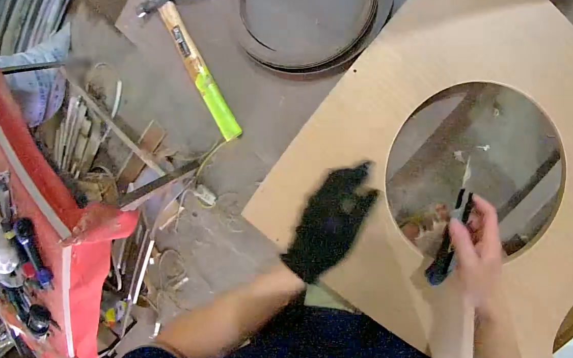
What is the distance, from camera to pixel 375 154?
0.451 m

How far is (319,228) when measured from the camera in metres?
0.383

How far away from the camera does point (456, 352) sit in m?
0.470

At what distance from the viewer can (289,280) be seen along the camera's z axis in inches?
14.04

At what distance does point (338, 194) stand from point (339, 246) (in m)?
0.064

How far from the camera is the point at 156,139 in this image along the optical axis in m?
1.416

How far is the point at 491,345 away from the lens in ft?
1.016

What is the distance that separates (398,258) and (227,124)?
347 mm

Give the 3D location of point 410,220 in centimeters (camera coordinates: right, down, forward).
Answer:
(50.2, 17.1, 120.3)

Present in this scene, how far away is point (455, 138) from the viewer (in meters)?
1.108

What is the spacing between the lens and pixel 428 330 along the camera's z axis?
47.7cm

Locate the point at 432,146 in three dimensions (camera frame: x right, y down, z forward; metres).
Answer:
(0.556, -0.124, 1.111)

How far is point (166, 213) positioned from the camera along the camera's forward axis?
152.4cm

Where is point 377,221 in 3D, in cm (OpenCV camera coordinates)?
(13.8, 6.6, 46.1)
